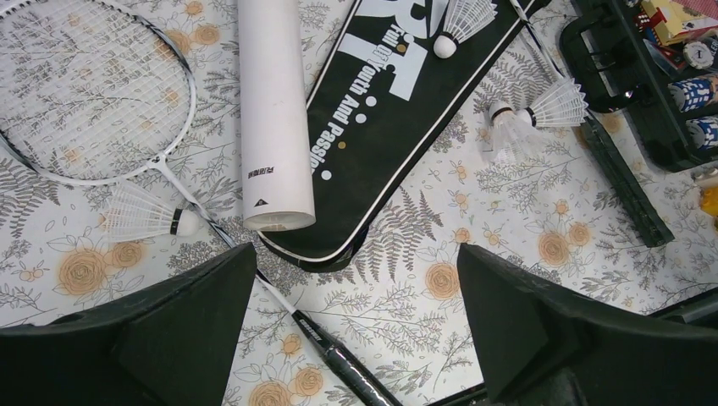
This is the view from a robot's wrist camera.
Q1. which way does the white cardboard tube need to move to get to the small white shuttlecock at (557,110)? left or right?
A: right
B: left
A1. A

Q2. Considering only the vertical axis of the image, is the small white shuttlecock down or up from the white cardboard tube?
A: up
B: down
A2. A

